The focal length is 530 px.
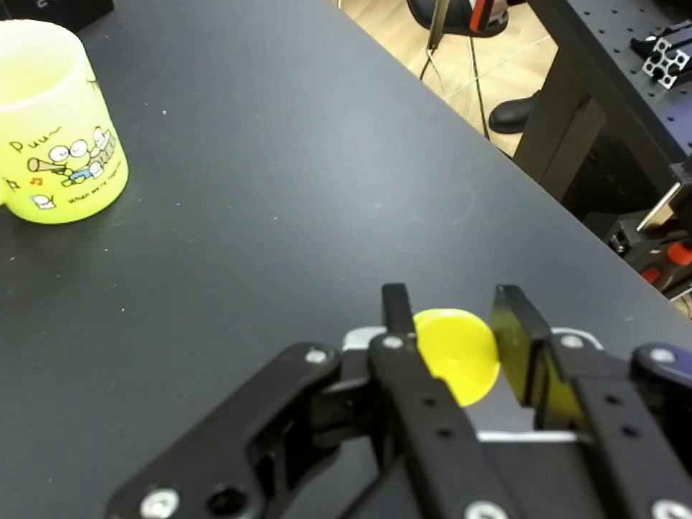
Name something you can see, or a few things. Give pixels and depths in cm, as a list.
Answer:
- mug (56, 132): 31.1 cm

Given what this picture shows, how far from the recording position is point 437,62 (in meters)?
1.796

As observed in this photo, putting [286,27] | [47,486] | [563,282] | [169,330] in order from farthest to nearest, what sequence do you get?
[286,27] > [563,282] > [169,330] > [47,486]

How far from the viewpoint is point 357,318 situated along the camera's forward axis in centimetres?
33.1

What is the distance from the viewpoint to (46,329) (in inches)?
12.57

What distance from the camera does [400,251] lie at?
36.2cm

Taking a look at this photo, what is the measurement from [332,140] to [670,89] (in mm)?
286

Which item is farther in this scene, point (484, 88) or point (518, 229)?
point (484, 88)

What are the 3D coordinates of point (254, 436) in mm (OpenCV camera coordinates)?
(-16, 31, 94)

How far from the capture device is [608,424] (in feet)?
0.292

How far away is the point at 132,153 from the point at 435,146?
23.4cm

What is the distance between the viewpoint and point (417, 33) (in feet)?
6.187

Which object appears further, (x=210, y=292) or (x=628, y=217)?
(x=628, y=217)

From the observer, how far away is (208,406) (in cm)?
29.6

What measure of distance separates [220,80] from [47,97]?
0.183 m

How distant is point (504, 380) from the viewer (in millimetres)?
311

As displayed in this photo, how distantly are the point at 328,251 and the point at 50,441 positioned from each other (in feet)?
0.631

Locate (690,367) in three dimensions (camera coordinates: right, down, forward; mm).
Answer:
(75, 23, 113)
